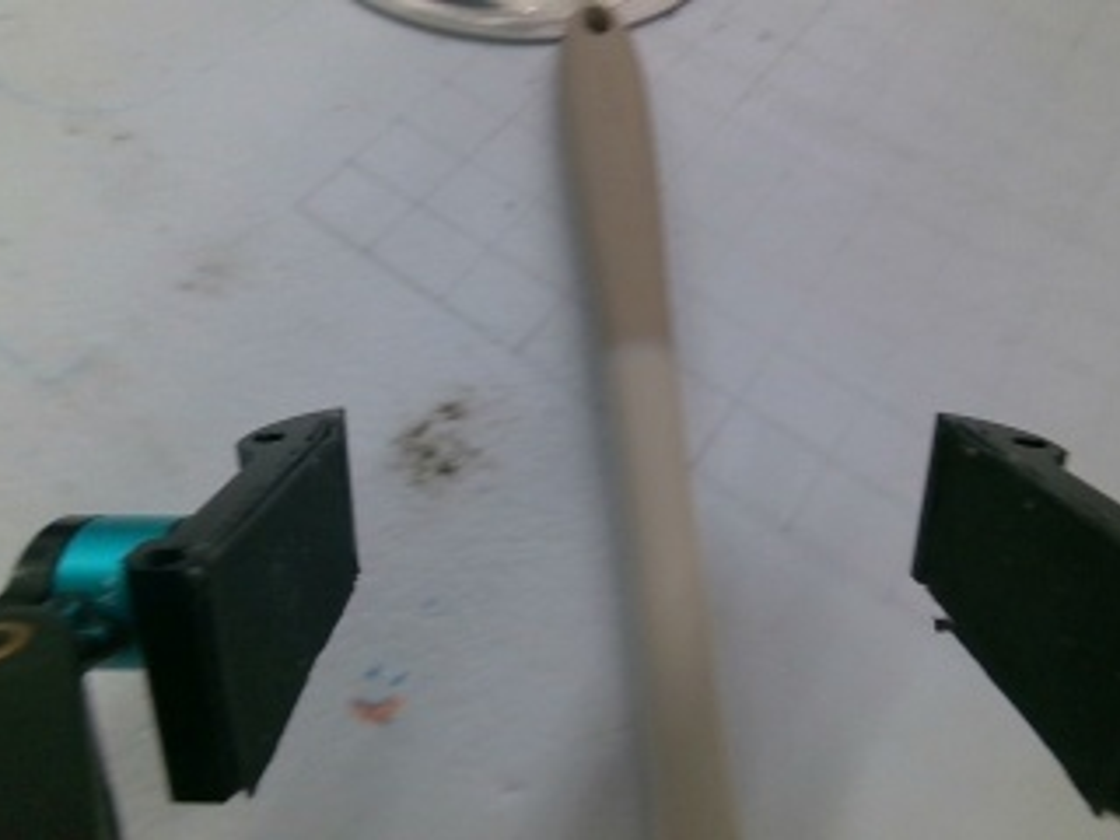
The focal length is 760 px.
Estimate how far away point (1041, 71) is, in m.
0.23
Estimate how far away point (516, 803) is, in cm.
13.5
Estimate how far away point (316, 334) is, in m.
0.18
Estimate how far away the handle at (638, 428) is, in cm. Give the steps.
Physical size: about 1.7 cm
Edges: (612, 432), (685, 422)
Size in pixels = sqrt((685 - 612)^2 + (432 - 422)^2) = 74 px
Distance from the camera = focal length * physical size / size in pixels = 760 * 1.7 / 74 = 17.5 cm
